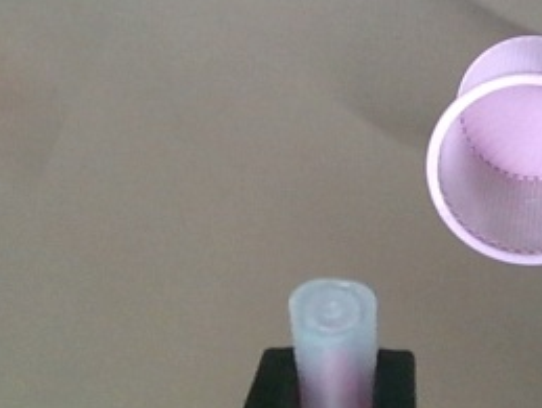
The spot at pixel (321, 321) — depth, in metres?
0.156 metres
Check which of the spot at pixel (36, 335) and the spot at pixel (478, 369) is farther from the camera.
the spot at pixel (36, 335)
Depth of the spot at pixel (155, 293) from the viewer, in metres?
0.553 metres
